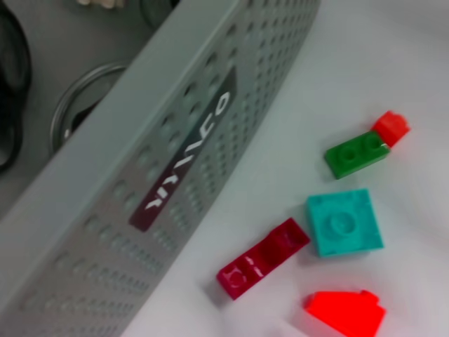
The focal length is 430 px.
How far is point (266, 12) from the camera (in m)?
0.133
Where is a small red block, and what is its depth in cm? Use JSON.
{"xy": [354, 314], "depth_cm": 20.1}
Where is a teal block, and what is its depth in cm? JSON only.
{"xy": [342, 217], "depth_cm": 21.9}
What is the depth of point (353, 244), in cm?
21.5
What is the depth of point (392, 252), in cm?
22.3
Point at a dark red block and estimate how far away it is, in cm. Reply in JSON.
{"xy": [287, 238], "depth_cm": 21.7}
